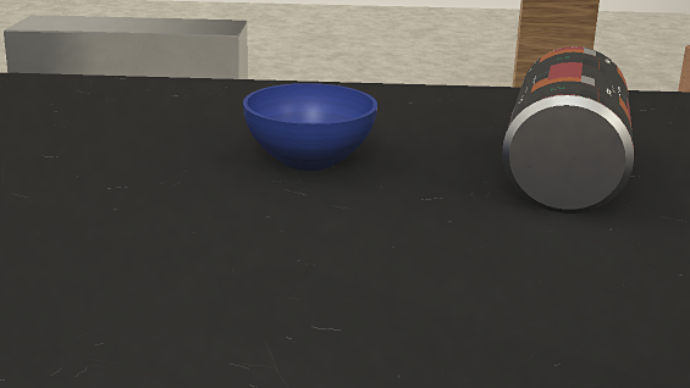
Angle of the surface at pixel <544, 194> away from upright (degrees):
0
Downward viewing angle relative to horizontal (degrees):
24
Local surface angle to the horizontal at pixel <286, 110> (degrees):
64
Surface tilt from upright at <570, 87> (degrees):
87
